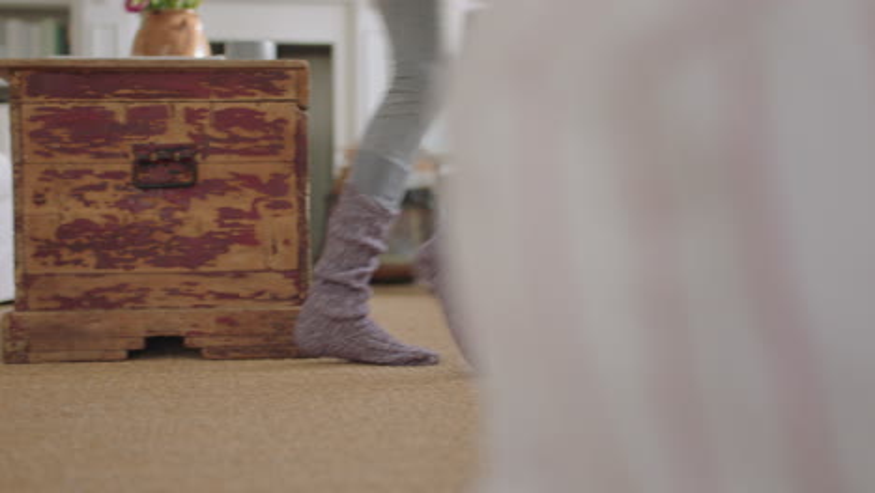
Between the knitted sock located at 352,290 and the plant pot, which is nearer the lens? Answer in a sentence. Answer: I'd say the knitted sock.
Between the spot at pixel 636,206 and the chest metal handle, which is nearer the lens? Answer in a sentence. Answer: I'd say the spot at pixel 636,206.
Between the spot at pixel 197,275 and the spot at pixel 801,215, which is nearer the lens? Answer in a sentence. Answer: I'd say the spot at pixel 801,215.
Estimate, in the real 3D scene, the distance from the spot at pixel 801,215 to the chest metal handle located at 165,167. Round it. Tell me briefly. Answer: Close to 5 feet.
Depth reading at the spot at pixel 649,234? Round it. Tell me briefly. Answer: 5 feet or so.
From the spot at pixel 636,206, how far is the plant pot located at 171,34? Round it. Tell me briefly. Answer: Best guess: 6 feet.
